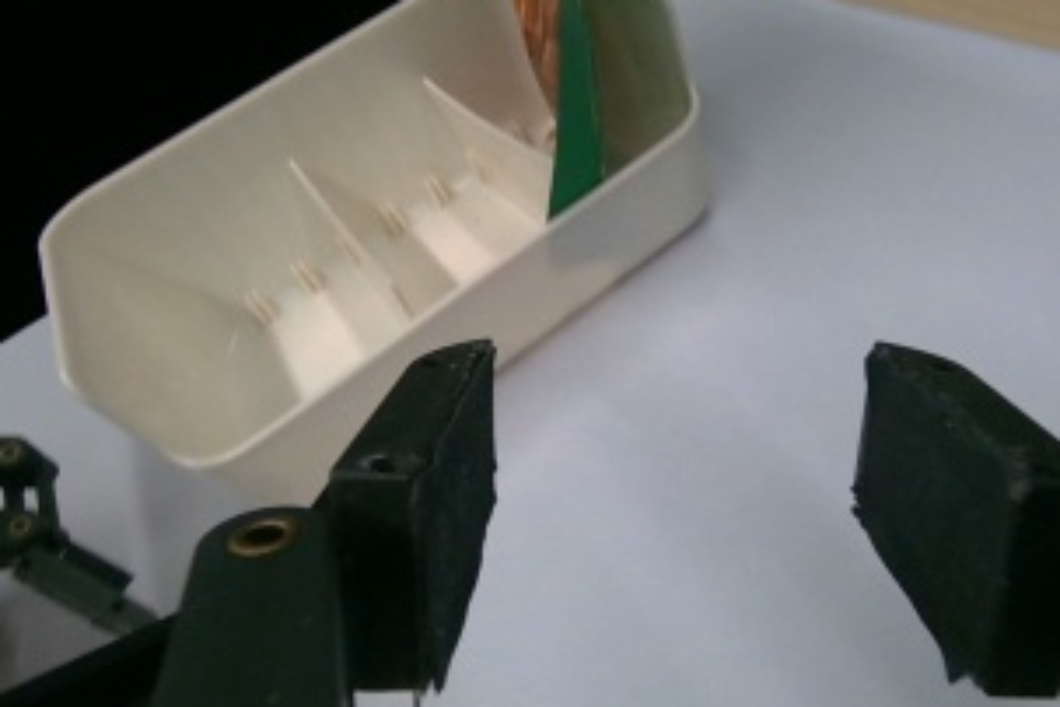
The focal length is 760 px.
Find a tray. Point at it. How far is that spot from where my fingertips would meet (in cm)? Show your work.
Where the fingertips would meet: at (664, 383), depth ≈ 11.2 cm
Tray: at (599, 250), depth ≈ 28.5 cm
Ahead = object depth - fingertip depth = 28.5 - 11.2 = 17.3 cm
Right of the fingertips ≈ -1.0 cm
Down from the fingertips ≈ -4.0 cm
Straight-line distance = sqrt(ahead^2 + right^2 + down^2) = sqrt(17.3^2 + (-1.0)^2 + (-4.0)^2) = 17.8 cm
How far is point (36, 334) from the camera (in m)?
0.434
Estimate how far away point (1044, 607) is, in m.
0.071
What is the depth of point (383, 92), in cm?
34.4
